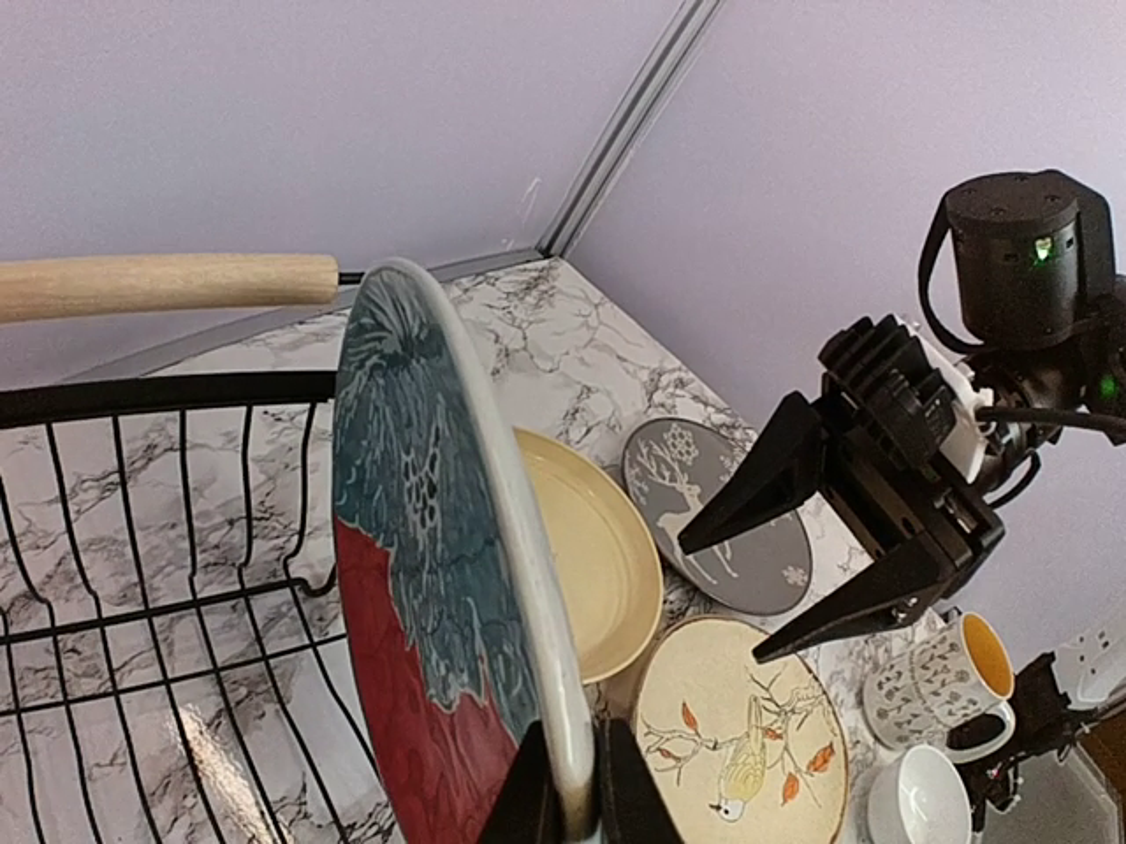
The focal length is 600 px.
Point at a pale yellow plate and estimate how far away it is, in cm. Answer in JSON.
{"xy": [607, 563], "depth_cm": 42.6}
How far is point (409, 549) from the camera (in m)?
0.161
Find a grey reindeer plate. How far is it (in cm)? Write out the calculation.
Position in the image: (678, 461)
Endpoints: (636, 433), (794, 605)
Apparent span = sqrt((794 - 636)^2 + (605 - 433)^2) = 234 px
Actual span ≈ 20.7 cm
Distance from the camera = focal length * actual span / apparent span = 600 * 20.7 / 234 = 53.1 cm
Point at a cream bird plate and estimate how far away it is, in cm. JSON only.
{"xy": [741, 739], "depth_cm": 36.4}
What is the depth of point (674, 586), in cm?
45.3
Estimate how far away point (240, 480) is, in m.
0.330
